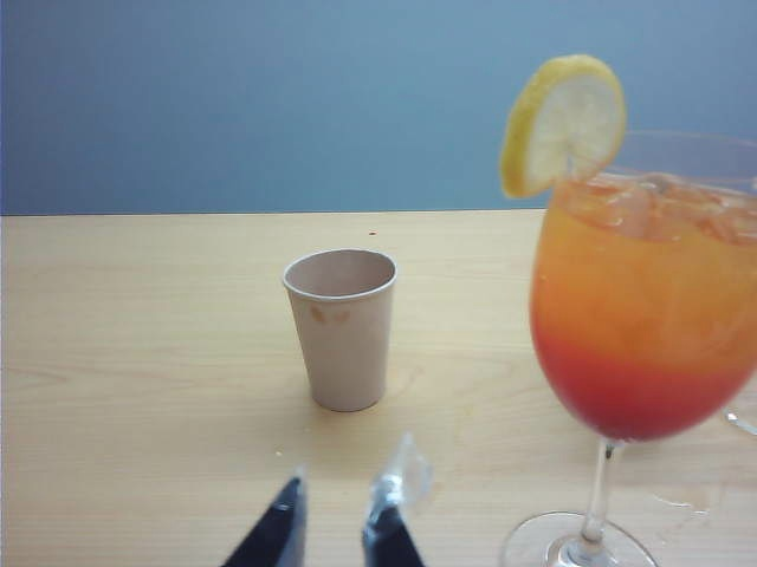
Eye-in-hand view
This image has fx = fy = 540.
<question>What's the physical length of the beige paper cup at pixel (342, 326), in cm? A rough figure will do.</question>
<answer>Approx. 11 centimetres</answer>
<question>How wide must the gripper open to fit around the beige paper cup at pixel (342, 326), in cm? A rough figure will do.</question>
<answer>Approx. 6 centimetres</answer>
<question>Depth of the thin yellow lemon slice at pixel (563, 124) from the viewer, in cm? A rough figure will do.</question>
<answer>Approx. 17 centimetres</answer>
